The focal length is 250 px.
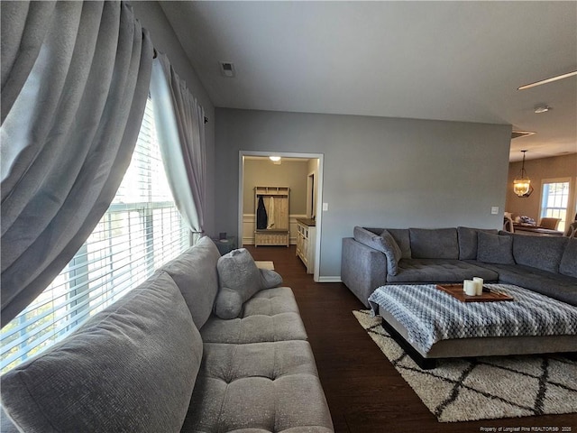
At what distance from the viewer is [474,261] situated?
136 inches

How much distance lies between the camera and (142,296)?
42.3 inches

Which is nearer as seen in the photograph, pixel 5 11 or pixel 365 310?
pixel 5 11

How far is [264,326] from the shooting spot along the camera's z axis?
1.55 metres

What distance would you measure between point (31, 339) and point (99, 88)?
3.08ft

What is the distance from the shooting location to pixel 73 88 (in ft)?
2.40

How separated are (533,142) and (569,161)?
245 centimetres

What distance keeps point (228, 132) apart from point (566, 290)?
423 cm

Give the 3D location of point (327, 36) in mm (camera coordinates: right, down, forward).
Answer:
(307, -1406, 1921)

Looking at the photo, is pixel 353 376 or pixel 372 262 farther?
pixel 372 262

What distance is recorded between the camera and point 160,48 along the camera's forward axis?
167 centimetres

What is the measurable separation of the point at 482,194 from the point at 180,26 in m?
4.68

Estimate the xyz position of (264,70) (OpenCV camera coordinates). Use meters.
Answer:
(-0.24, -1.46, 2.47)

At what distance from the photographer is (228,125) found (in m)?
3.56

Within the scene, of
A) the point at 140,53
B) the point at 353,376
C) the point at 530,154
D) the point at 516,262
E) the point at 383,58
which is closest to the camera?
the point at 140,53

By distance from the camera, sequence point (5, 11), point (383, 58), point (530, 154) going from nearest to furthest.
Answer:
point (5, 11), point (383, 58), point (530, 154)

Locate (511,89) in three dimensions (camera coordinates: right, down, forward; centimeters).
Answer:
(249, -141, 274)

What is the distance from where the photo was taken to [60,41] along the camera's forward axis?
70cm

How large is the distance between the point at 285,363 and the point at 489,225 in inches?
177

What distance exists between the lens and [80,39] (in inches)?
30.6

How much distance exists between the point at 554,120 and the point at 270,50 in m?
4.55

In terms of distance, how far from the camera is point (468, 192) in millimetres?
4000

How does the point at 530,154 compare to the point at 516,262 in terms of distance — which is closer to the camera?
the point at 516,262
